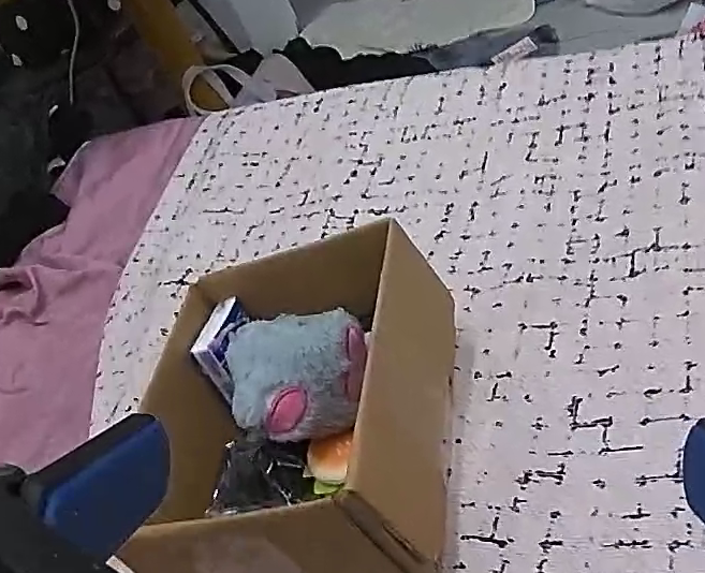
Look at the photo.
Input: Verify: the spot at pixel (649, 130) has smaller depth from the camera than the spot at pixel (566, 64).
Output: yes
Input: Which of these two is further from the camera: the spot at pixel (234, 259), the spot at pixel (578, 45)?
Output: I think the spot at pixel (578, 45).
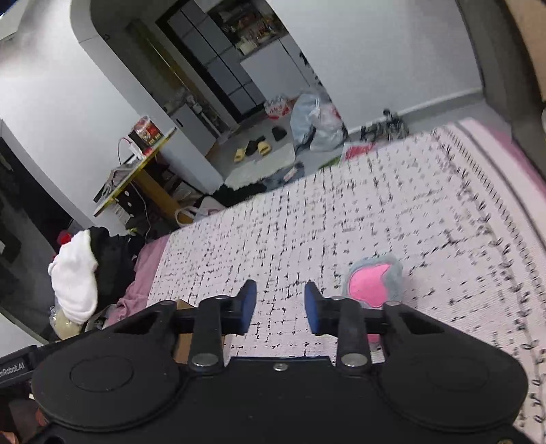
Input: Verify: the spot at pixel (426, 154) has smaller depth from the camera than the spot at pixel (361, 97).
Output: yes
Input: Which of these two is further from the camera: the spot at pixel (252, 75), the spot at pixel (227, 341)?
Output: I think the spot at pixel (252, 75).
